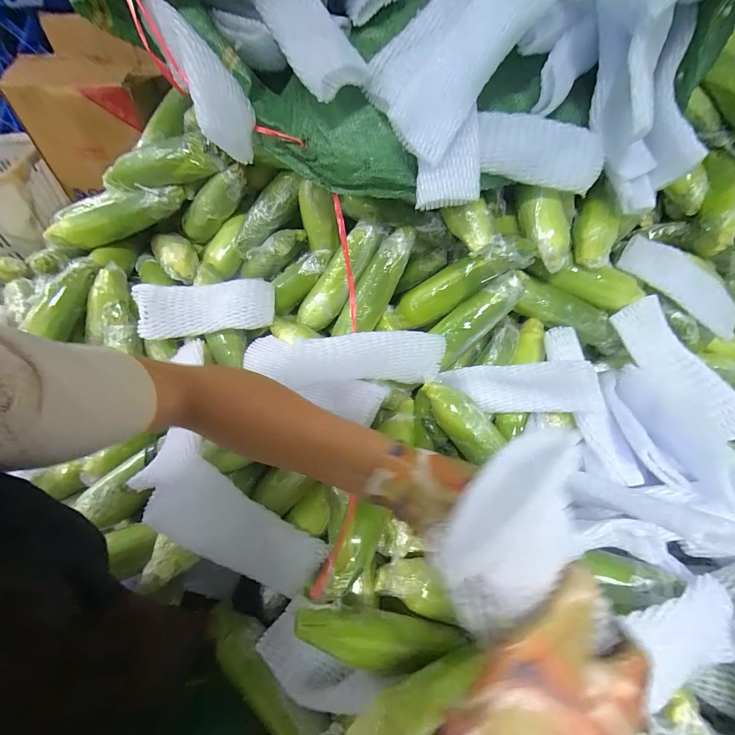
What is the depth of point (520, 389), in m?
0.418
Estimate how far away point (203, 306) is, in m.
0.494
